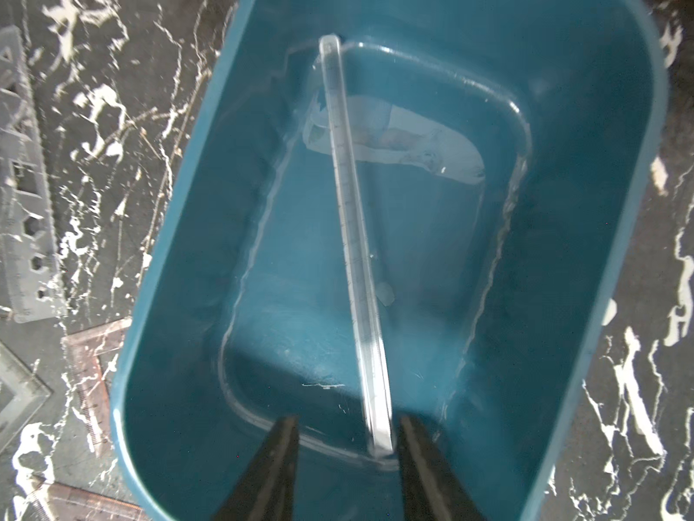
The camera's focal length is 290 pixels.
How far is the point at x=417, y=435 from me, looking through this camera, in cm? approx. 8.3 cm
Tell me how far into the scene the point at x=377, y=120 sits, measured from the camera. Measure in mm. approx. 174 mm
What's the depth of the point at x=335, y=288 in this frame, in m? approx. 0.172 m
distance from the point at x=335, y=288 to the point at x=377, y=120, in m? approx. 0.096 m
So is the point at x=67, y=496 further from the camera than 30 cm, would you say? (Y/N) N
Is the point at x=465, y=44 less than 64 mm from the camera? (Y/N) N
